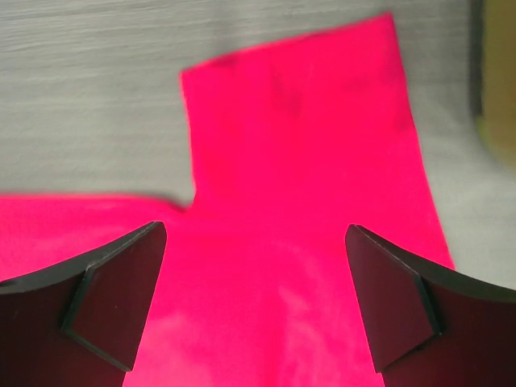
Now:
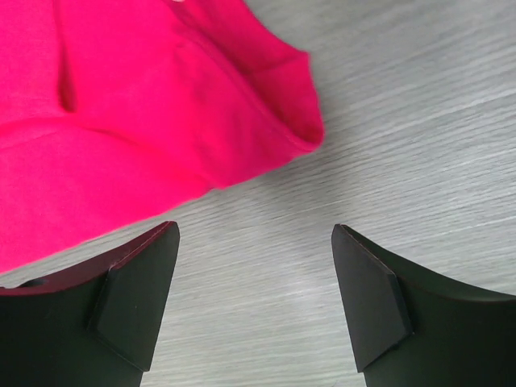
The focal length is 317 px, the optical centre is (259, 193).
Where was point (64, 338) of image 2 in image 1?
on the gripper
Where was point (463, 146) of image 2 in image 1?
out of view
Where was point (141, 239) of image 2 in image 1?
on the gripper
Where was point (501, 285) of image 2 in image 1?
out of view
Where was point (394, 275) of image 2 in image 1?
on the gripper
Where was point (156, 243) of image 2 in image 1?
on the gripper
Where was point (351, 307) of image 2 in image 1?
on the gripper
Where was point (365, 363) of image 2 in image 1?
on the gripper
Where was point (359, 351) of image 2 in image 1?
on the gripper
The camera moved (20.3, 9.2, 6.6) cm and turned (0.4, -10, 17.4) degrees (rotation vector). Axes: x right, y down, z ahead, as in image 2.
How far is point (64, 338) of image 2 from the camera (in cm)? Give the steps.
Match in image 1: it moves with the camera, so can't triangulate
Depth ≈ 6.5 cm
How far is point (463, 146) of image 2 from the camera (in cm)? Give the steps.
Match in image 1: out of view, so can't triangulate
Depth ≈ 16.3 cm
